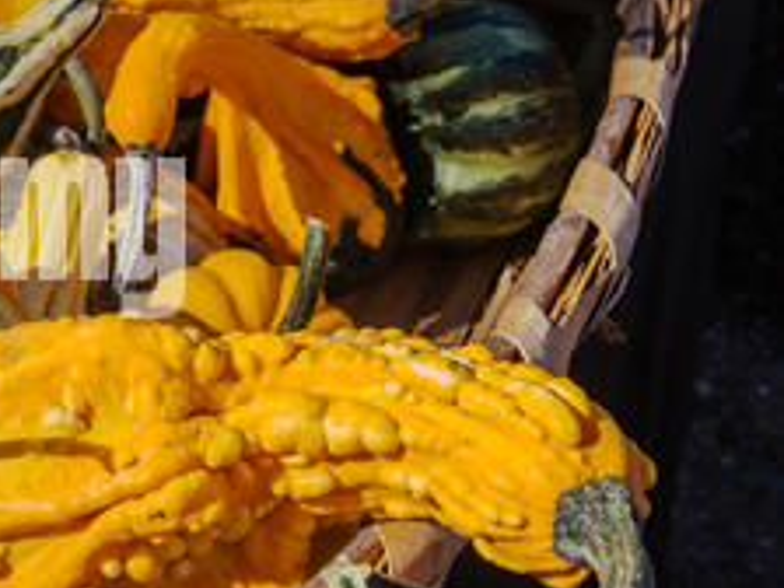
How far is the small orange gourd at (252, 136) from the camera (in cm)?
96.8
